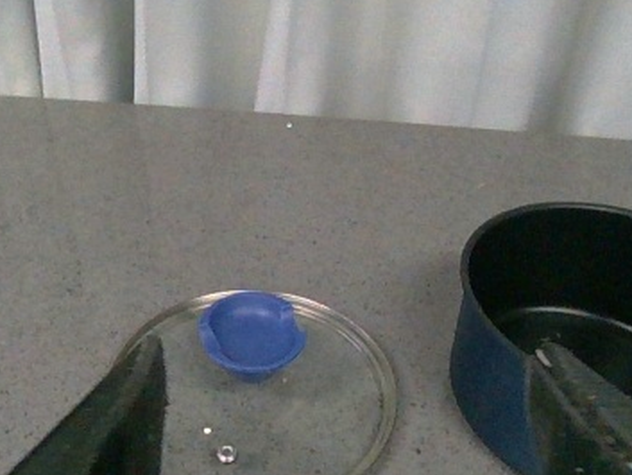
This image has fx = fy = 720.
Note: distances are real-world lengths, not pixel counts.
Question: Please compute the straight-line distance between the spot at (x=495, y=355) and the spot at (x=162, y=377). Round it.
Answer: 29 cm

Question: Tell me how far into the scene the spot at (x=162, y=377) sits, measured from the camera. Round it.
Answer: 10 cm

Question: From this vantage point, how far off is the spot at (x=570, y=110)? Round it.
Answer: 74 cm

